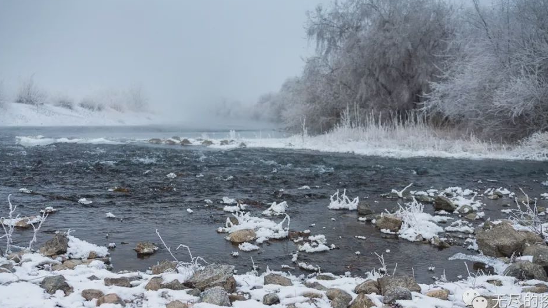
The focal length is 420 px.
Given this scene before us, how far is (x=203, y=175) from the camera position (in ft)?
34.1

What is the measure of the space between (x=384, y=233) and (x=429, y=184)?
434 centimetres

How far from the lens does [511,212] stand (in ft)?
22.4

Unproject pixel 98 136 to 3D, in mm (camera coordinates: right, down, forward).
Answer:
(-10162, -990, 24128)

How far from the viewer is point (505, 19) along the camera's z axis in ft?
53.7

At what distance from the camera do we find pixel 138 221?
6248mm

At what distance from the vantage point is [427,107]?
61.6 ft

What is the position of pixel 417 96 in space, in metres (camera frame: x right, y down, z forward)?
(7.73, -3.11, 22.41)

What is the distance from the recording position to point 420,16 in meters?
21.7

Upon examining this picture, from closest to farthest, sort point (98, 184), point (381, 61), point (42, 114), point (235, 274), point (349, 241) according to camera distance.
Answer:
point (235, 274) → point (349, 241) → point (98, 184) → point (381, 61) → point (42, 114)

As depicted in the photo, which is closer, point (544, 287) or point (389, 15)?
point (544, 287)

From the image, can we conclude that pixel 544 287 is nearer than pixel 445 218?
Yes

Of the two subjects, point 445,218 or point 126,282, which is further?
point 445,218

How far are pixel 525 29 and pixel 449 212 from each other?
12.1 m

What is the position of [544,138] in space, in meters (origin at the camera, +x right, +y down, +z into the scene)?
(9.61, -0.57, 14.81)

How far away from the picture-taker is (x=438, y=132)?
1956 centimetres

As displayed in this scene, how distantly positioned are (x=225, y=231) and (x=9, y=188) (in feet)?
17.4

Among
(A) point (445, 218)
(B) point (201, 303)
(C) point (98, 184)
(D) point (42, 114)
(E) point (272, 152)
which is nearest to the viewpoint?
(B) point (201, 303)

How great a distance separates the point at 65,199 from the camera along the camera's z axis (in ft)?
24.5

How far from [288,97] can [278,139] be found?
752 cm

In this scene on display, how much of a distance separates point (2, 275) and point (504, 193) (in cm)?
851

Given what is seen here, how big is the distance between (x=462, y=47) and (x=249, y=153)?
35.7 ft

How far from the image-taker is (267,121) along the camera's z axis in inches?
2060
